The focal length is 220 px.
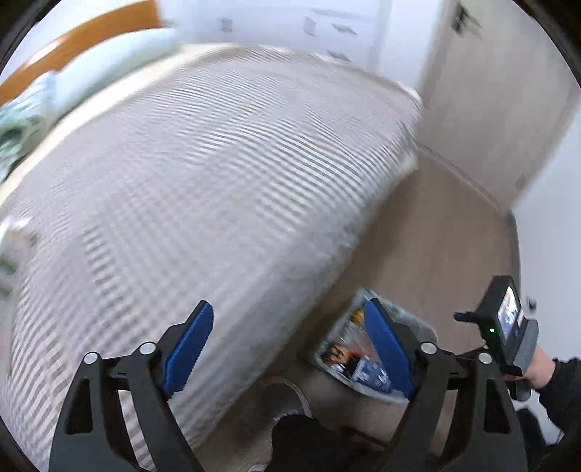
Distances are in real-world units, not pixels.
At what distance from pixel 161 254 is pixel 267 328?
11.0cm

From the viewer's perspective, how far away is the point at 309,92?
390 mm

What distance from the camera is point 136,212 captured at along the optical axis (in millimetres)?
195

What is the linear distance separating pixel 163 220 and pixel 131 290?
0.074m

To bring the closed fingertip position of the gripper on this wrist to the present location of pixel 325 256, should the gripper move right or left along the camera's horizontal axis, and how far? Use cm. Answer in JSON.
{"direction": "right", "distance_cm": 3.0}

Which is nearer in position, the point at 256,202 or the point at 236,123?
the point at 256,202

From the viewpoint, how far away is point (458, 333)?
56.8 cm

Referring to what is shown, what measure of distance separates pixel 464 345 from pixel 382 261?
454 millimetres

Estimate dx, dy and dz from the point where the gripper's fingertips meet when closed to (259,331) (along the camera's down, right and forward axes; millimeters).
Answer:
(28, -22, 22)

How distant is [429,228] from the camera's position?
80.0cm

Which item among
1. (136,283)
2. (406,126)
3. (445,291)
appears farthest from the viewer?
(445,291)

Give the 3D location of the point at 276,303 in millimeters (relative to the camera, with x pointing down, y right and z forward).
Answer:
(45, -10, 164)

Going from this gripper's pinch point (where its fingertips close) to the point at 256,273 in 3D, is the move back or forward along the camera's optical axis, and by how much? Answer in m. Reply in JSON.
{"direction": "forward", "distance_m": 0.041}

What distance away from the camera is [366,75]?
51.5 cm

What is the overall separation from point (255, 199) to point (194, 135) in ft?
0.562

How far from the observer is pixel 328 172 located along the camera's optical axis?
0.798ft

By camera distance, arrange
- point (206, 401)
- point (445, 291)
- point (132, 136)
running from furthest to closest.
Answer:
point (445, 291) > point (132, 136) > point (206, 401)

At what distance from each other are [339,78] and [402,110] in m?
0.197

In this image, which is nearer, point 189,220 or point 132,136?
point 189,220

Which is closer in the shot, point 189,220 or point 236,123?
point 189,220

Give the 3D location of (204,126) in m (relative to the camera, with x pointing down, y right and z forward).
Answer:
(-0.180, -0.130, 0.292)

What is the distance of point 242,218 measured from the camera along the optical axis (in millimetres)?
199

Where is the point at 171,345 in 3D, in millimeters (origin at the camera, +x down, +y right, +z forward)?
(39, -46, 71)

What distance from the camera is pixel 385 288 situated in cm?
65.2

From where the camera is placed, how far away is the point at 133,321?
0.138 m

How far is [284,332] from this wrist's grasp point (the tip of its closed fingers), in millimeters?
49

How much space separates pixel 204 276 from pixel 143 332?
0.224ft
